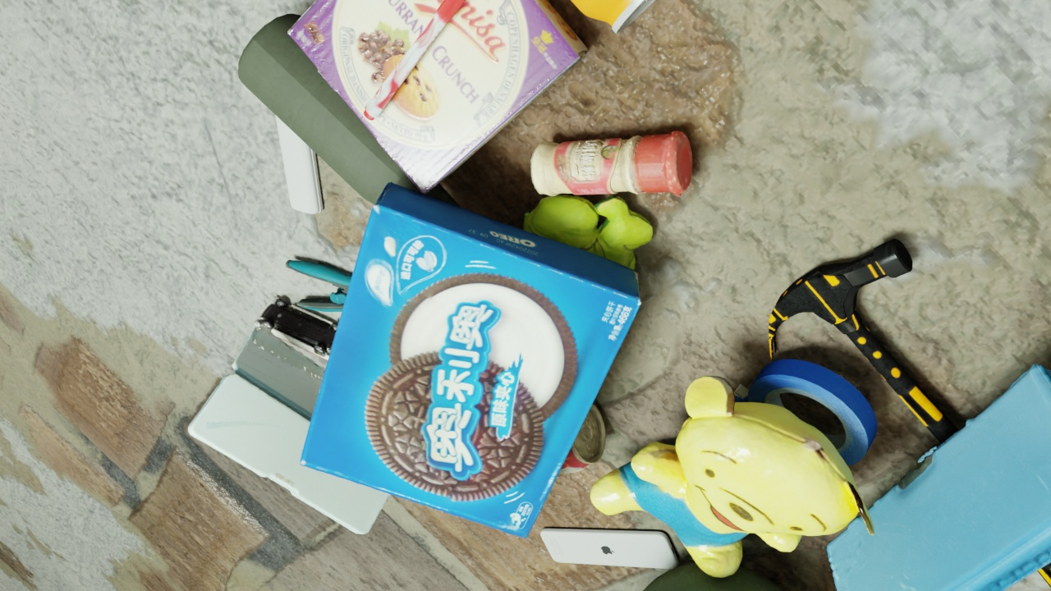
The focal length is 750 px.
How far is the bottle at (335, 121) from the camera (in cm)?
58.9
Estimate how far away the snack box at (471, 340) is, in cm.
57.5
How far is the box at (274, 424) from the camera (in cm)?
73.4
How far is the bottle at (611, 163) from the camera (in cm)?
52.4
